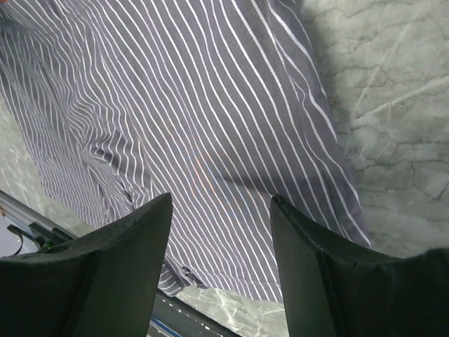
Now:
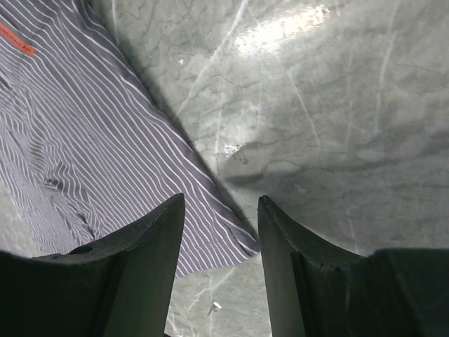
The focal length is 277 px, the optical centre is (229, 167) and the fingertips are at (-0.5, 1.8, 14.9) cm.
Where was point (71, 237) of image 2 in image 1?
[102, 204]
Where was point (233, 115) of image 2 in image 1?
out of view
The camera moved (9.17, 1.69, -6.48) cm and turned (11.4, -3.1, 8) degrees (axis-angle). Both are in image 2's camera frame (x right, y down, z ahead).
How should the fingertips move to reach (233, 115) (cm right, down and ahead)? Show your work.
Same point in image 1: out of view, so can't triangulate
Estimated depth: about 13.9 cm
Right of the camera = (x - centre x) * depth / focal length = (233 - 229) * 13.9 / 277 = 0.2 cm
Down from the camera = (y - centre y) * depth / focal length = (115 - 167) * 13.9 / 277 = -2.6 cm
Offset = (right, down, depth) - fingertips = (0.2, -2.6, 13.9) - (-0.5, 1.8, 14.9) = (0.7, -4.4, -1.0) cm
Between the fingers? no
